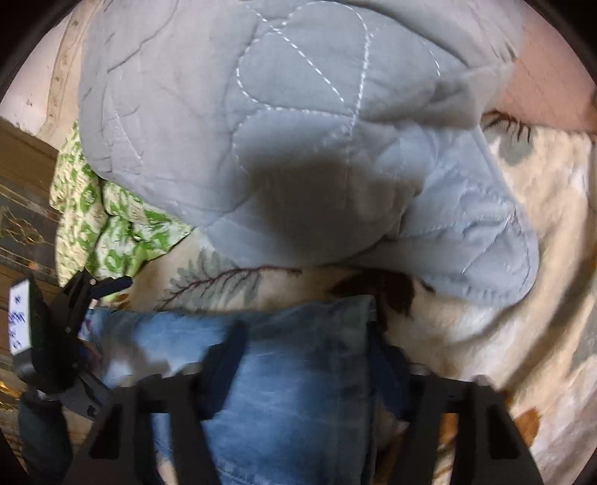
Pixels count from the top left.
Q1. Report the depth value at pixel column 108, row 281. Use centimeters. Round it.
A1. about 18 cm

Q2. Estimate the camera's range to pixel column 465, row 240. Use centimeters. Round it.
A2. about 9 cm

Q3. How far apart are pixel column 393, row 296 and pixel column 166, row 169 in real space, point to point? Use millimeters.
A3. about 118 mm

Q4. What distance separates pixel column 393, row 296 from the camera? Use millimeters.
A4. about 109 mm

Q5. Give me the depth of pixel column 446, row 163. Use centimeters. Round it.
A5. about 10 cm

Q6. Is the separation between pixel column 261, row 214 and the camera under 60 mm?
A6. no

